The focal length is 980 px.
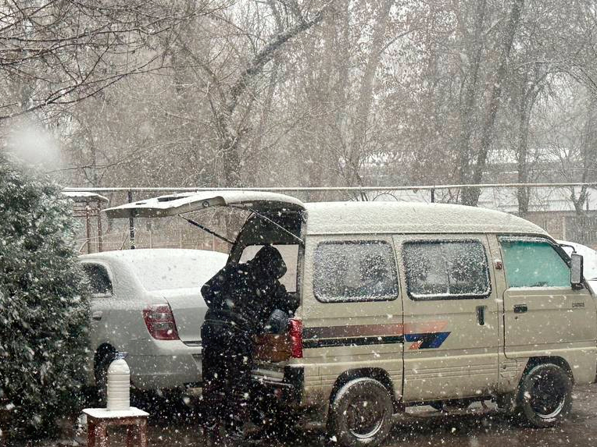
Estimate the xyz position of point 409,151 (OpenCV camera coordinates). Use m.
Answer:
(3.19, -2.07, 28.38)

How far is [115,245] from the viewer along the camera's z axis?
51.4ft

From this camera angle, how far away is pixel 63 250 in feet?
27.2

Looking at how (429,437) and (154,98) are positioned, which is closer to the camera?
(429,437)

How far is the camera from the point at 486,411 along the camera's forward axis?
1047cm

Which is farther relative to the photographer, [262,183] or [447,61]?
[447,61]

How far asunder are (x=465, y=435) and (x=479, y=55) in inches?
789

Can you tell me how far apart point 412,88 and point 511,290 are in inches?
797

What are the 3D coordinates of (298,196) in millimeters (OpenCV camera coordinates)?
(8, -642, 23060)

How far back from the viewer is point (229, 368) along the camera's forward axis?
8477 mm

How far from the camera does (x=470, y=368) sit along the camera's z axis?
29.4 ft

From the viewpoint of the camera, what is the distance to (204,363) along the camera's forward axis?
8.72 metres

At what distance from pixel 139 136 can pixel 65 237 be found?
1783 centimetres

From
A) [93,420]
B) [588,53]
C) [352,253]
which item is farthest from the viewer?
[588,53]

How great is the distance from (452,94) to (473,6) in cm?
279

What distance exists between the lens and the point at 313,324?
8.12m

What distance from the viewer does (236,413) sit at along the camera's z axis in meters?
8.54

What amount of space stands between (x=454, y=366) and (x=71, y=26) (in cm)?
495

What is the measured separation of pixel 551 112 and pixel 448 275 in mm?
46234

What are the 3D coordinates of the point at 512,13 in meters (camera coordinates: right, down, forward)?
(5.85, -5.75, 27.05)

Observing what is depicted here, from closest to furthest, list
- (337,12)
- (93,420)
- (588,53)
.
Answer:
(93,420), (337,12), (588,53)

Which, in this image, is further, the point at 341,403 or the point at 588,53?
the point at 588,53

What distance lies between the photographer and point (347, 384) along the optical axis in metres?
8.33
